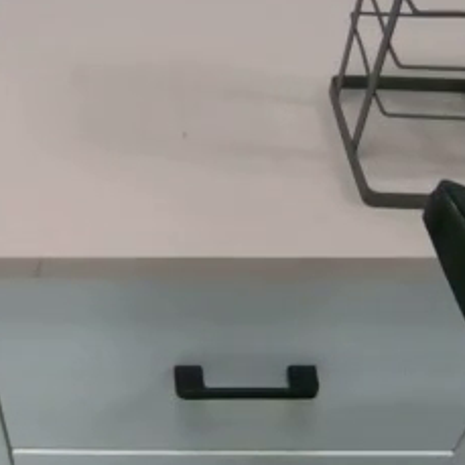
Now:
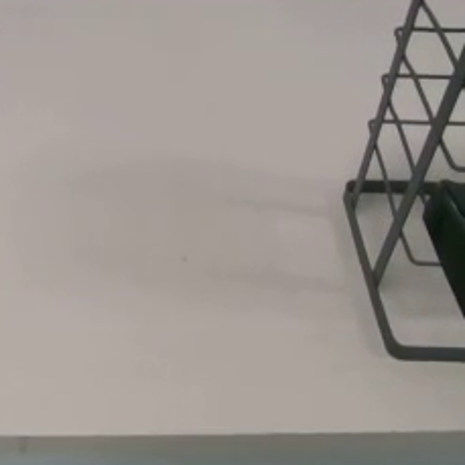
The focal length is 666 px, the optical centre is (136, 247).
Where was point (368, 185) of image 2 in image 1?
[349, 80]
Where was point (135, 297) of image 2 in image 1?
[138, 161]
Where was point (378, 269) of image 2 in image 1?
[356, 137]
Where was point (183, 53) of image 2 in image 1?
out of view
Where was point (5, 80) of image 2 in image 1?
[19, 4]
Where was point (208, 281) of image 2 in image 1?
[204, 150]
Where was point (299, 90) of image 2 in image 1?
[291, 13]
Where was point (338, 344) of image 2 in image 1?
[319, 195]
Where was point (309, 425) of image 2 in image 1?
[292, 252]
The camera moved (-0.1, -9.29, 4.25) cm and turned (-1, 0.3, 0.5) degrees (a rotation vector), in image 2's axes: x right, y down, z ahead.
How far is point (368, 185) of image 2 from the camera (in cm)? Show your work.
Match in image 1: (349, 80)
Lens distortion: small
With the camera's turn undone = (349, 80) rotated by (1, -0.3, -0.5) degrees = (345, 66)
Parallax in y = 66 − 185 = -119 px
Pixels from centre = 66 − 247 = -181 px
Depth = (focal length × move down − pixels from centre × move ahead) ÷ parallax = (666 × (-9.29) − (-181) × 4.25) ÷ (-119) = (-6187.14 − (-769.25)) ÷ (-119) = -5417.89 ÷ (-119) = 45.5 cm
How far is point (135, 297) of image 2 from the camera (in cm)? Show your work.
Match in image 1: (138, 161)
Lens distortion: small
With the camera's turn undone = (138, 161) rotated by (1, -0.3, -0.5) degrees = (134, 149)
Parallax in y = 149 − 297 = -148 px
Pixels from centre = 149 − 247 = -98 px
Depth = (focal length × move down − pixels from centre × move ahead) ÷ parallax = (666 × (-9.29) − (-98) × 4.25) ÷ (-148) = (-6187.14 − (-416.5)) ÷ (-148) = -5770.64 ÷ (-148) = 39.0 cm
